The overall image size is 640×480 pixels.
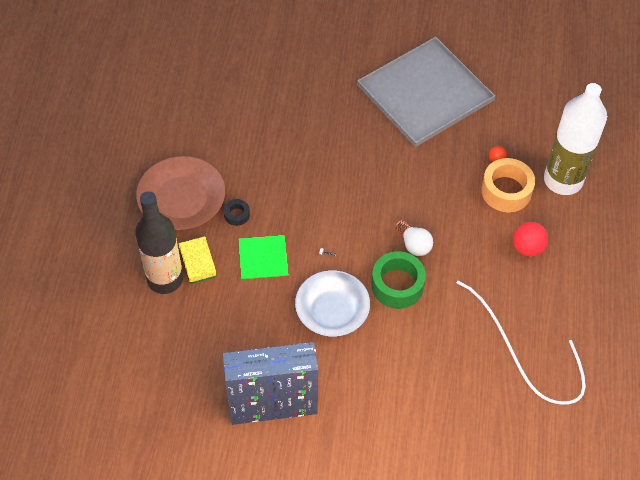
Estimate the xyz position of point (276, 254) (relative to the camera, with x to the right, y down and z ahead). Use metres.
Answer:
(-0.092, 0.031, 2.420)

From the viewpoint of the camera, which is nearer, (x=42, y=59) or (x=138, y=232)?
(x=138, y=232)

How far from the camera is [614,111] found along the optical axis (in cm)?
263.2

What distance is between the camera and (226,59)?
270.2 centimetres

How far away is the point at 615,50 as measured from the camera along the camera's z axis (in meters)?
2.728

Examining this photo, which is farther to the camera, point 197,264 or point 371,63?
point 371,63

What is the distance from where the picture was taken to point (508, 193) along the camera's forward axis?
8.046 feet

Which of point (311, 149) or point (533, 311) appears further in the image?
point (311, 149)

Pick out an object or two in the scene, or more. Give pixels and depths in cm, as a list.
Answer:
- box (271, 383): 208.3 cm
- bottle (158, 247): 221.5 cm

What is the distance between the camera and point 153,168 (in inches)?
98.79

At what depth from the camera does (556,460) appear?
218.9 centimetres

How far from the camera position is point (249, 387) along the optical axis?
6.838ft

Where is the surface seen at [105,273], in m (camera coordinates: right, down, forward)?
(-0.448, 0.070, 2.395)

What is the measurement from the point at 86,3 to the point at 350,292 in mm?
1023

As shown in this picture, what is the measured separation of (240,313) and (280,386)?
0.290m

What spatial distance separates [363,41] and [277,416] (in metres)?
0.984

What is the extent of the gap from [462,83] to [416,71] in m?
0.111

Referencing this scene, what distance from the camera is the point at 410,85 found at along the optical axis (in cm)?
266.2
